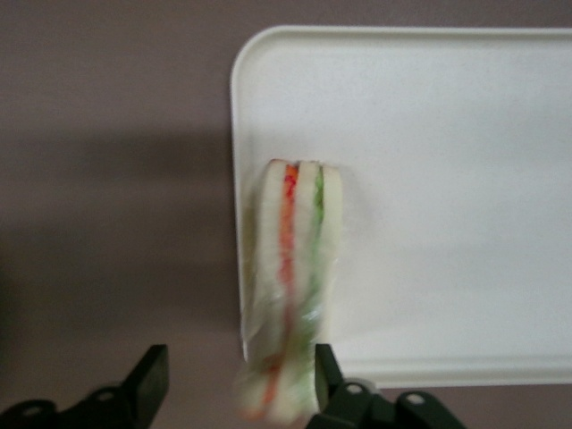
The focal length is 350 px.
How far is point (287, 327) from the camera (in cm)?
19.4
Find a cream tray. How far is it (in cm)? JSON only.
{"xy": [448, 179], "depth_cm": 25.2}
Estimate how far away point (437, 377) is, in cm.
29.6
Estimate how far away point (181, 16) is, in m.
0.217
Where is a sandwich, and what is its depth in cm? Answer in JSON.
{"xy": [296, 268], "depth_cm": 19.9}
